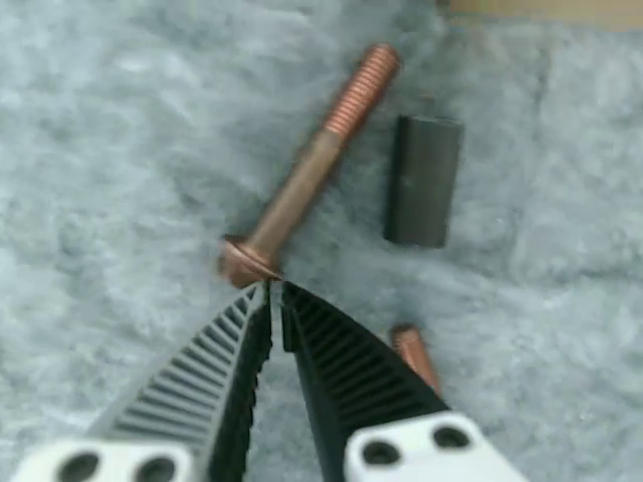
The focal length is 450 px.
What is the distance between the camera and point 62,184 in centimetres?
13.0

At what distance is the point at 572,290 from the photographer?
150 mm

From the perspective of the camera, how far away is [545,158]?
14.2 cm

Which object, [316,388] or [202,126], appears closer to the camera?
[316,388]

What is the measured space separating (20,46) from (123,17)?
29 mm

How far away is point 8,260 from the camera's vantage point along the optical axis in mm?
132

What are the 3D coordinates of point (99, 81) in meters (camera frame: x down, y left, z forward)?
(-0.045, 0.062, 0.127)

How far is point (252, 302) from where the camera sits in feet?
0.378

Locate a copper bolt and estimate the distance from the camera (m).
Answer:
(306, 171), 0.129 m

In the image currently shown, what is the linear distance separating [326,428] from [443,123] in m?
0.087

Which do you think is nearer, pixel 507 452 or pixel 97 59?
pixel 97 59

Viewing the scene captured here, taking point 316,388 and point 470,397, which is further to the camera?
point 470,397

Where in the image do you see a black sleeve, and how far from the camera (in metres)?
(422, 181), 0.129 metres

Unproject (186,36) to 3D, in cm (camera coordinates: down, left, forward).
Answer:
(-5.8, 3.8, 12.7)

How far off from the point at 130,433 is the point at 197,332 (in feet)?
0.092

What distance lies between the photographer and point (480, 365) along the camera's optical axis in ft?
0.496

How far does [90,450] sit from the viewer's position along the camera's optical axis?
71mm

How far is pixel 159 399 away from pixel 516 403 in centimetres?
12.2

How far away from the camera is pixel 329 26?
130 millimetres
